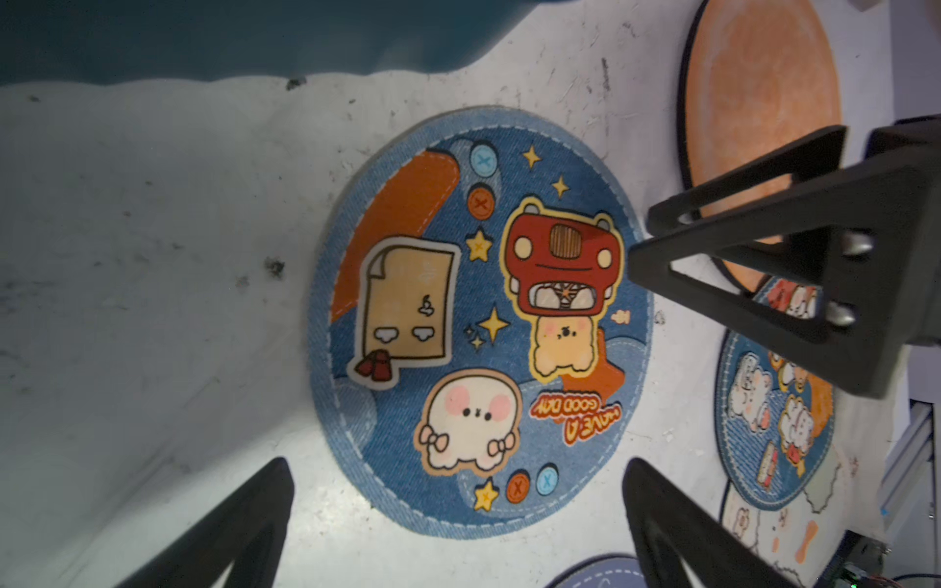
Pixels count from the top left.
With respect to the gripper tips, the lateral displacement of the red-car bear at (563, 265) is 5 centimetres to the right.
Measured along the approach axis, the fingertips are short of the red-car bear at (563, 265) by 9 centimetres.
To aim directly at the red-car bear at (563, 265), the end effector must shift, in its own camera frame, up.
